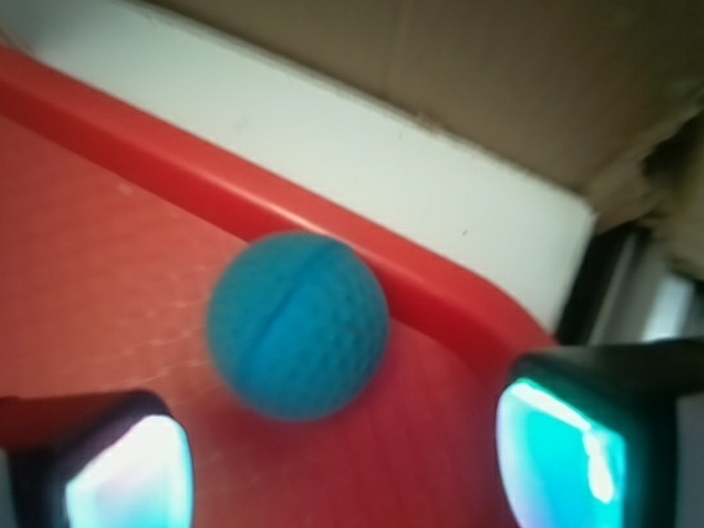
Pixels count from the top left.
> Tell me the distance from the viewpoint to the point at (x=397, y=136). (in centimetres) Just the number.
13.6
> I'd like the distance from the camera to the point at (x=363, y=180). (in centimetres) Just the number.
13.3
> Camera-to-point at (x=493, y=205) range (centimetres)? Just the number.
13.3
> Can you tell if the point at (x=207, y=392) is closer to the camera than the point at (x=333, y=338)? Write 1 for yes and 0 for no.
0
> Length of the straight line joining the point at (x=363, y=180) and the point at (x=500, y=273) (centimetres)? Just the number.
5.1
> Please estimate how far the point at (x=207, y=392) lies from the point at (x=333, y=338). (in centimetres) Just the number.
5.0
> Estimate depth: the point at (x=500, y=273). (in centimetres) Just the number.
12.9
